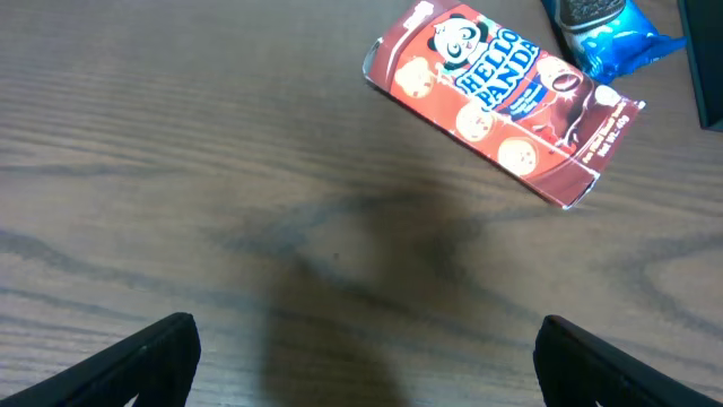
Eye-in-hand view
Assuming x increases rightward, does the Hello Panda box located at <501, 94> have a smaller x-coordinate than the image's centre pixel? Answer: no
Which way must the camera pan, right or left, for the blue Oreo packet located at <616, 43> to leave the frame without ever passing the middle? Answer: left
